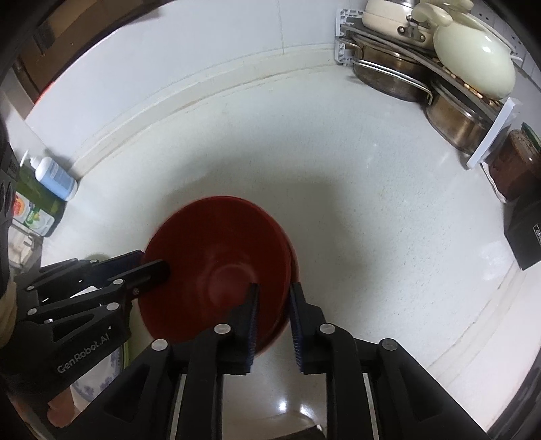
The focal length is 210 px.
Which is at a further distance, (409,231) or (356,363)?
(409,231)

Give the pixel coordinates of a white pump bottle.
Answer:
[54, 176]

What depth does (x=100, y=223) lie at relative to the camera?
0.870ft

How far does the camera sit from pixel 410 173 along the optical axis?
0.761 feet

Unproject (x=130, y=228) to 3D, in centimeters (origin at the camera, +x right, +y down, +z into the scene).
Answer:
(-20.6, -0.6, 25.0)

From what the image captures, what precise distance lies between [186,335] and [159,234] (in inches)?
3.05

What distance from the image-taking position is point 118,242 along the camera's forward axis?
0.801ft

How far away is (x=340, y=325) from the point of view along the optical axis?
178 millimetres

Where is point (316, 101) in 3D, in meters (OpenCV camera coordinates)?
(0.075, -0.228, 0.308)

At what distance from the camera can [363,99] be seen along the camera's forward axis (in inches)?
11.99

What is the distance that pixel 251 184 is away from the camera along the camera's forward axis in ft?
0.819

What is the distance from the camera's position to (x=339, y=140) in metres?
0.264

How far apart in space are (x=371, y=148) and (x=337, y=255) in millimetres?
167

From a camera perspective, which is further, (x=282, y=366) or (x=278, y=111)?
(x=278, y=111)

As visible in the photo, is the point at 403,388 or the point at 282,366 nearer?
the point at 403,388

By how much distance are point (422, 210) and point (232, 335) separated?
0.827 ft

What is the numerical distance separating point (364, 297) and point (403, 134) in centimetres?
26.4

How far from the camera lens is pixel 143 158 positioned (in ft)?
1.003
